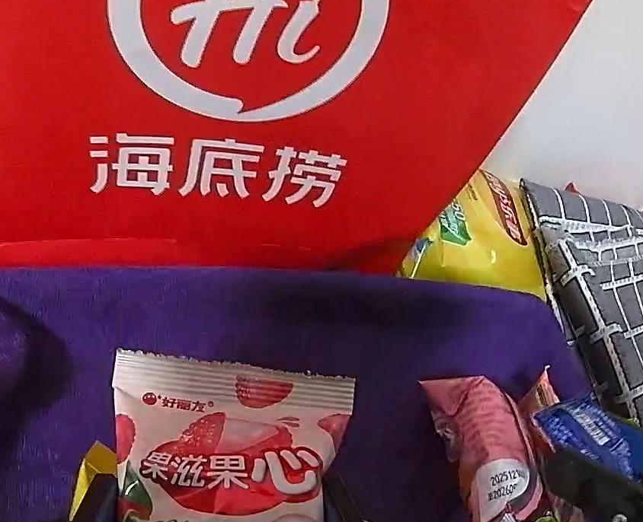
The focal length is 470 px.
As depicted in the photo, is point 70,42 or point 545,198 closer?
point 70,42

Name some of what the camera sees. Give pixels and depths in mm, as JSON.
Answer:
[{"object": "pink packet", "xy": [226, 494], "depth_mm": 94}]

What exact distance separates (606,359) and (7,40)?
33.6 centimetres

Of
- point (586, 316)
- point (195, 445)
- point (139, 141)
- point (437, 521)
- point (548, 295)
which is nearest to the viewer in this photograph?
point (195, 445)

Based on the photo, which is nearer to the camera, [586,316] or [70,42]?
[70,42]

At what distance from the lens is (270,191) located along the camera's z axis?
18.4 centimetres

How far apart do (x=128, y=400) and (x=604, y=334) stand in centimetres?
27.9

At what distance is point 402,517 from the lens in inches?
7.47

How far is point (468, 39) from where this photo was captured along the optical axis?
0.486 feet

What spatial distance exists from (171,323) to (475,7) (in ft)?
0.59

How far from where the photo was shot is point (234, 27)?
0.13 metres

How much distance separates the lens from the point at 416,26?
142 millimetres

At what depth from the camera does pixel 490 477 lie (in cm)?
17.0

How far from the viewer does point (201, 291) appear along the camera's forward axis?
0.665 ft

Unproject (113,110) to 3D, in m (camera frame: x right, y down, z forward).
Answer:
(-0.064, -0.052, 0.138)

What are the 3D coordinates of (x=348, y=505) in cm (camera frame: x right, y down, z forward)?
(0.8, 5.4, 9.6)

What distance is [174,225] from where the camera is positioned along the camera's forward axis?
0.18 m

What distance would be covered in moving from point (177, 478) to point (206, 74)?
0.391ft
